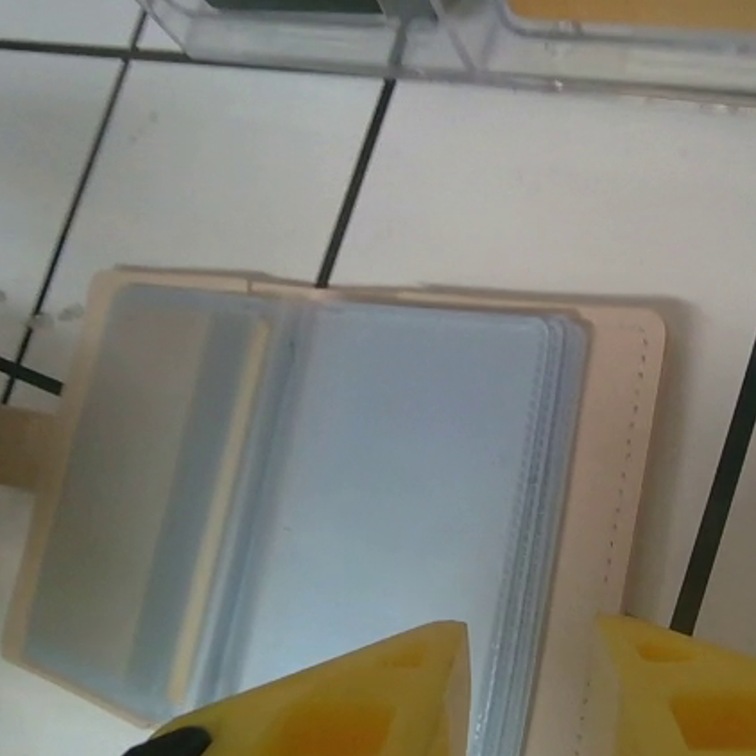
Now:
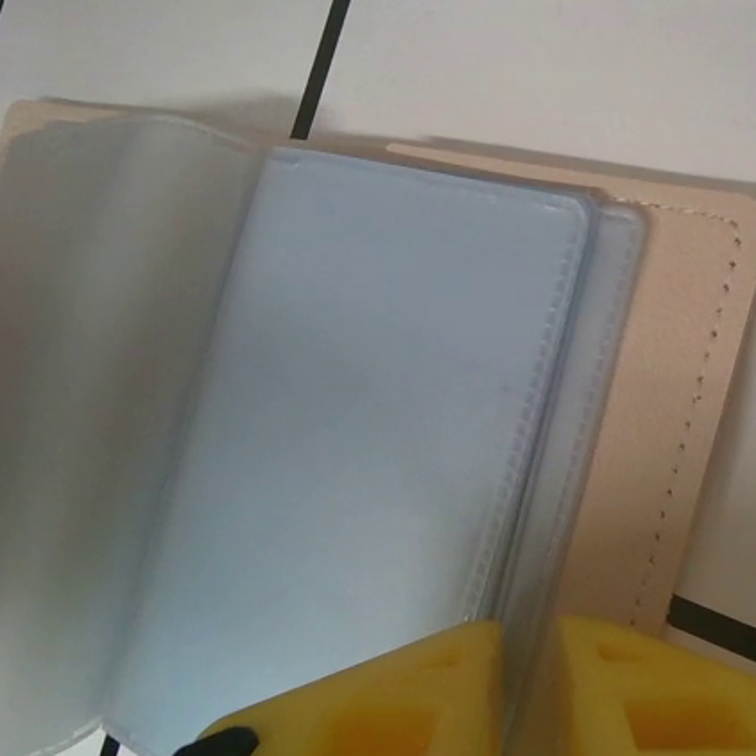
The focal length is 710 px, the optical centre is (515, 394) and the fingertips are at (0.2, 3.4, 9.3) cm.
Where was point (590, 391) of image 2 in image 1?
[562, 455]
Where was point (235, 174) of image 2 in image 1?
[288, 322]
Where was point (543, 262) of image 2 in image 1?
[521, 366]
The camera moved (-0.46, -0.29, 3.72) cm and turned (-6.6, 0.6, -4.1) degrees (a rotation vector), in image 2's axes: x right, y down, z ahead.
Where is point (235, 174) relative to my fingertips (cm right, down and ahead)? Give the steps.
Same point in image 1: (288, 322)
Lens distortion: small
Corrected for the turn = (288, 322) rotated by (6.6, -0.6, 4.1) degrees = (284, 221)
Shift in x = 284 - 235 = 49 px
Pixels from centre = 284 - 515 = -231 px
Depth = (focal length * move right - pixels from centre * move ahead) / shift = (710 * (-0.46) - (-231) * 3.72) / 49 = (-326.6 - (-859.32)) / 49 = 532.72 / 49 = 10.9 cm
Right of the camera = (x - centre x) * depth / focal length = (235 - 515) * 10.9 / 710 = -4.3 cm
Down from the camera = (y - centre y) * depth / focal length = (174 - 394) * 10.9 / 710 = -3.4 cm
Offset = (right, down, depth) - fingertips = (-4.3, -3.4, 10.9) - (0.2, 3.4, 9.3) = (-4.5, -6.8, 1.6) cm
Between the fingers? no
